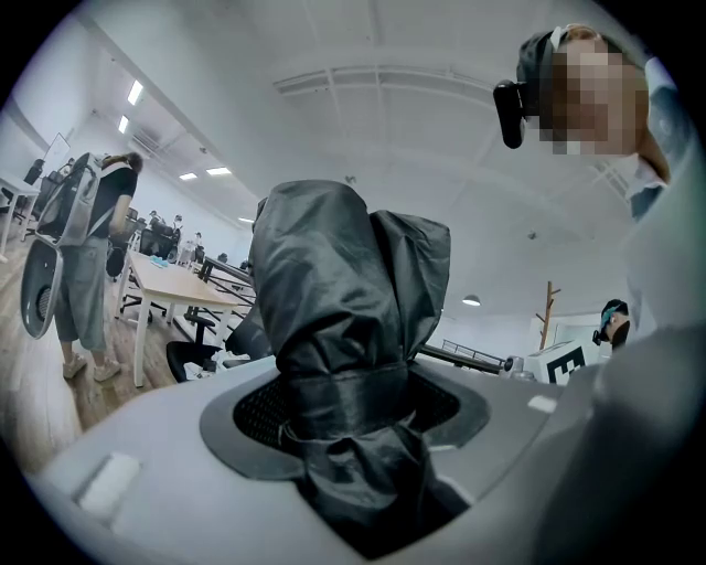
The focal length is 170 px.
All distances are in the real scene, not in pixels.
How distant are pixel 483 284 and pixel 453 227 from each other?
285.2 cm

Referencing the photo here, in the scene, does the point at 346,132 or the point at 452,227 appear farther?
the point at 452,227

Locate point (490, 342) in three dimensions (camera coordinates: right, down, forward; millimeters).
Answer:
(4684, 2093, 4322)

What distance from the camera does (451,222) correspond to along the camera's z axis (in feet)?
10.814

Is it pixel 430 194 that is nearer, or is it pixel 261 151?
pixel 261 151

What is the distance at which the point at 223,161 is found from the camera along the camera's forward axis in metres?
1.460

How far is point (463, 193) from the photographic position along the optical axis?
2493 millimetres

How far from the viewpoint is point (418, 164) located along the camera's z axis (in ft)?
7.792

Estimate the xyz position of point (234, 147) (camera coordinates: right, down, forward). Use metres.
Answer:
(-1.368, -1.588, 1.439)

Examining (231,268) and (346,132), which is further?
(346,132)

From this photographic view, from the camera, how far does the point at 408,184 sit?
285.6 cm

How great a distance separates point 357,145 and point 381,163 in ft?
1.741

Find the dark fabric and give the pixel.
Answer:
(342, 297)

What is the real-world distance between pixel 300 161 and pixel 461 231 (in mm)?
3725

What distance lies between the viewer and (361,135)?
85.33 inches

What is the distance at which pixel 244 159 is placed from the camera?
5.392ft

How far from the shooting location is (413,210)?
3465 mm

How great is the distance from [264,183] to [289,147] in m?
0.740
